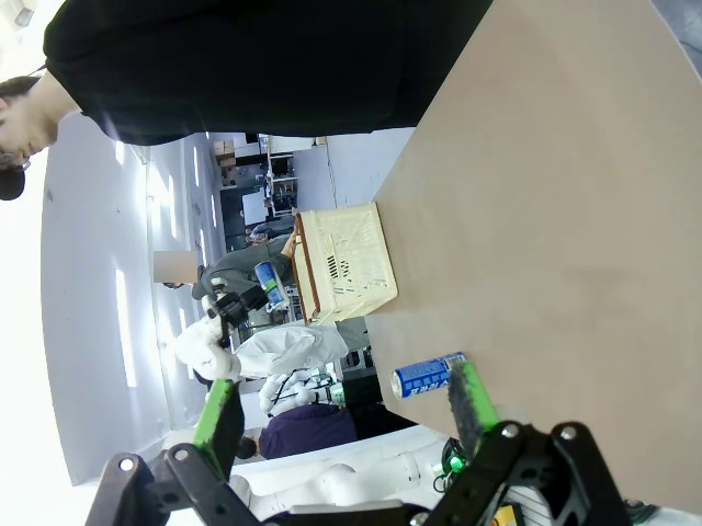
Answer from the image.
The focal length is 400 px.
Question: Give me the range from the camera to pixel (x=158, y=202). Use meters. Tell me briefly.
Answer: It's about 4.61 meters away.

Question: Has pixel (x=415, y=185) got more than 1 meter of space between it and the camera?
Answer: no

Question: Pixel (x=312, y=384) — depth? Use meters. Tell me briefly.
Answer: About 3.32 meters from the camera.

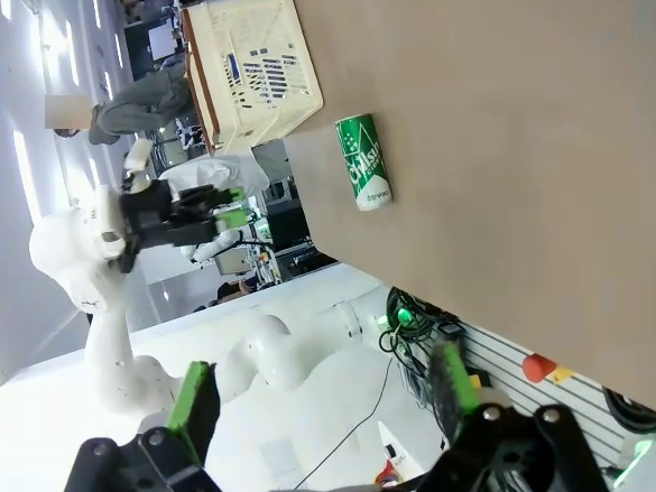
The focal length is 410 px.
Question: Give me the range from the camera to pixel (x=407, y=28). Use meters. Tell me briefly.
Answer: It's about 0.39 meters away.

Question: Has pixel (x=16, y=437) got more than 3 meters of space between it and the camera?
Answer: no

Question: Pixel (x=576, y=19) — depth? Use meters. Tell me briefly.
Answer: About 0.20 meters from the camera.

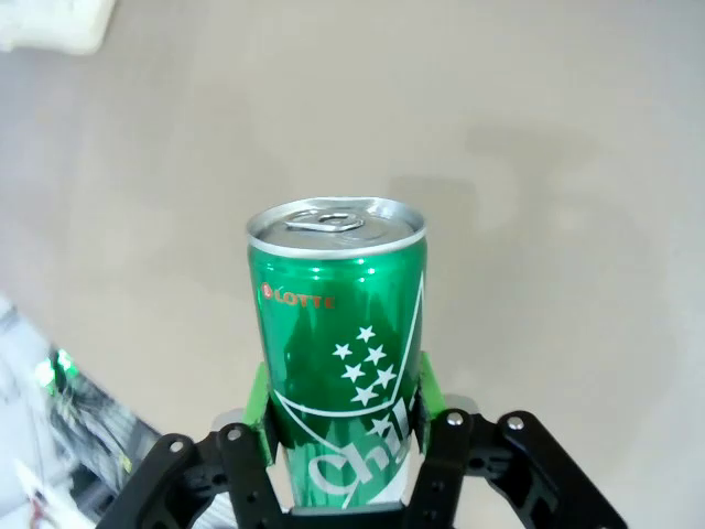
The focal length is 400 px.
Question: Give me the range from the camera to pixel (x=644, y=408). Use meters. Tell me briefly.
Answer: It's about 0.23 meters away.

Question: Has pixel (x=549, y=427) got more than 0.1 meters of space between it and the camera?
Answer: yes

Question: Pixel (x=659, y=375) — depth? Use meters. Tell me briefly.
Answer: About 0.22 meters from the camera.

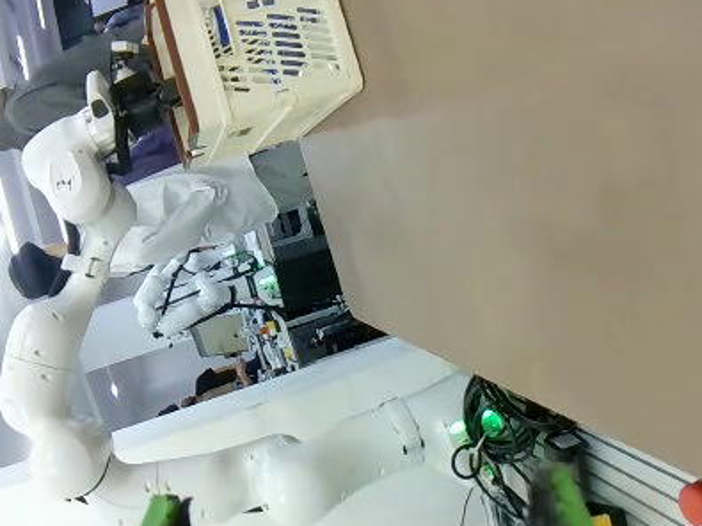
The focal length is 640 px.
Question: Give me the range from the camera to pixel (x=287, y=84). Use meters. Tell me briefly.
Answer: It's about 0.68 meters away.

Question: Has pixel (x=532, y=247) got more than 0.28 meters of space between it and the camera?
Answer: yes

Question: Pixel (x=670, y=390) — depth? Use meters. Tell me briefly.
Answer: About 0.36 meters from the camera.

